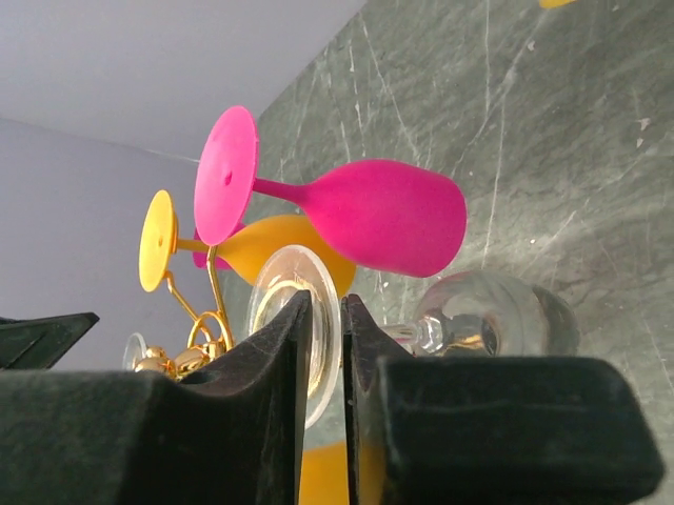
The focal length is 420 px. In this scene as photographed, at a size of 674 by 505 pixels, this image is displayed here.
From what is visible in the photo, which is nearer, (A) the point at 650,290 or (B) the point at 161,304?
(A) the point at 650,290

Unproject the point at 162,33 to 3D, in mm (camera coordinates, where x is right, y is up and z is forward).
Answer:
(-295, 351, 664)

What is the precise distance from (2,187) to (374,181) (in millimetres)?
831

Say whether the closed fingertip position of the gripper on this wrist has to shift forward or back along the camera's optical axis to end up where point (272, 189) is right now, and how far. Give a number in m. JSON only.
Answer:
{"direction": "forward", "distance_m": 0.090}

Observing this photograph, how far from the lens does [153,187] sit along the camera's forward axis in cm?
95.1

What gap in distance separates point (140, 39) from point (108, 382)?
31.23 inches

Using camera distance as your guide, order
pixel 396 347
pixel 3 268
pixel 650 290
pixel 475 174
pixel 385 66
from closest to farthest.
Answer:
1. pixel 396 347
2. pixel 650 290
3. pixel 475 174
4. pixel 385 66
5. pixel 3 268

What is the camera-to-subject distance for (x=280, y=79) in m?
0.802

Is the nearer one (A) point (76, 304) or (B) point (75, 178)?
(A) point (76, 304)

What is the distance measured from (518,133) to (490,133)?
34 mm

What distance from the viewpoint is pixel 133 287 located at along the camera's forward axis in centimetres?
85.9

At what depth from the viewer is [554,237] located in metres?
0.385

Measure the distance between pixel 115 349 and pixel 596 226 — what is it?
0.832 meters

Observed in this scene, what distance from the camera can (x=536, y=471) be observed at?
1.16 inches

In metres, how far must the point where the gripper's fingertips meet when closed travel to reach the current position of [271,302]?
0.036

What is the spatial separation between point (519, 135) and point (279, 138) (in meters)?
0.510

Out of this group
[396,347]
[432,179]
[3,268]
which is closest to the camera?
[396,347]

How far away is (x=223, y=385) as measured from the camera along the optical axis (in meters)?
0.069

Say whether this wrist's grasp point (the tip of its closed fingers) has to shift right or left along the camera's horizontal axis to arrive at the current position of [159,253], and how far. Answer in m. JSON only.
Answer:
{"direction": "left", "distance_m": 0.131}

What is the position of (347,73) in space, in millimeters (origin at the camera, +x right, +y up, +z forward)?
(3, 286, 669)

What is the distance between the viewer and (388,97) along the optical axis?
0.587m

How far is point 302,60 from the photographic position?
2.495 ft

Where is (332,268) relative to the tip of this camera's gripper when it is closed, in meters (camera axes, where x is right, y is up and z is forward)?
(-0.008, 0.000, 0.221)

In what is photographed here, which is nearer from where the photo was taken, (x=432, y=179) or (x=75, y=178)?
(x=432, y=179)

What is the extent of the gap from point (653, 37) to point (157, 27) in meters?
0.659

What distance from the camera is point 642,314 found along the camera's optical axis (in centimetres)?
32.4

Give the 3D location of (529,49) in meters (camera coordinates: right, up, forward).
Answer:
(0.192, 0.208, 0.427)
